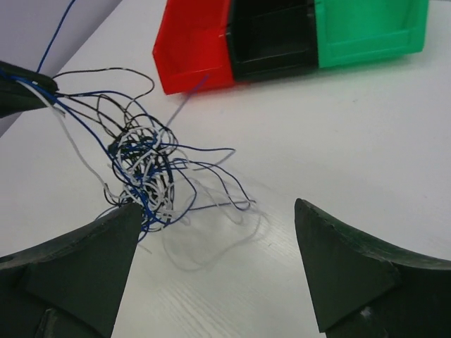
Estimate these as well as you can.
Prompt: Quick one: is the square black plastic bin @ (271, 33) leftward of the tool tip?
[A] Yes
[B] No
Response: B

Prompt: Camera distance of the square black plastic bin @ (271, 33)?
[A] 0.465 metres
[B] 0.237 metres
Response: A

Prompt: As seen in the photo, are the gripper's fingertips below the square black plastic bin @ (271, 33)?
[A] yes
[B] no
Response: A

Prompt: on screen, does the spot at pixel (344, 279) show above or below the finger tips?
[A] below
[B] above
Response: A

